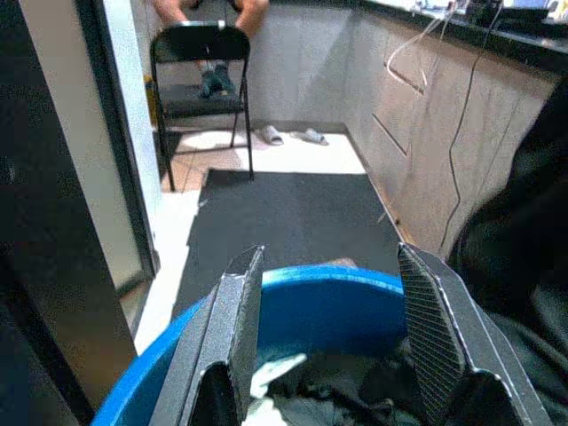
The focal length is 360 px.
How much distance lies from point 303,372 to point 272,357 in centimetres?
3.4

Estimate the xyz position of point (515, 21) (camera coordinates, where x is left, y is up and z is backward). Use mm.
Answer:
(-587, 490, -925)

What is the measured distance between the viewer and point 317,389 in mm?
287

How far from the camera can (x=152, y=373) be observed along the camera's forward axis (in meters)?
0.205

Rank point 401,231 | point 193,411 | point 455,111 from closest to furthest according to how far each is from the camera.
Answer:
point 193,411 < point 455,111 < point 401,231

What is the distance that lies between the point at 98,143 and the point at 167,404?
0.936m

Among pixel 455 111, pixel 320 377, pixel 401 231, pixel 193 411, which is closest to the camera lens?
pixel 193 411

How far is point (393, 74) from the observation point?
4.944 ft

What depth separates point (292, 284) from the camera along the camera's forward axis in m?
0.284

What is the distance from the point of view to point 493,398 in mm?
64

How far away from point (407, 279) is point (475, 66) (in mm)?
1115

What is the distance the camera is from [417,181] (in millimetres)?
1300

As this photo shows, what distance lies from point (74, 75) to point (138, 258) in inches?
21.54

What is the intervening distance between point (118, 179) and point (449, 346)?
1020 millimetres

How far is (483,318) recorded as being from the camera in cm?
7.3

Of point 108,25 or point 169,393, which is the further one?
point 108,25

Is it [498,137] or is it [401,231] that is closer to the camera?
[498,137]

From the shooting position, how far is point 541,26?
2.987 ft

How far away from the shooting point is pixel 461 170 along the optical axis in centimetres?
104.4

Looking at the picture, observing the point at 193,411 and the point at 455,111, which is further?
the point at 455,111

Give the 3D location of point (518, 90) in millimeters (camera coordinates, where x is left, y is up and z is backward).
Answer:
(-545, 286, -844)

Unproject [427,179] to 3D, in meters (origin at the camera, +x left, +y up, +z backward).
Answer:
(-0.482, 0.114, -1.233)

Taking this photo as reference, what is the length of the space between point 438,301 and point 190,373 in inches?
2.07
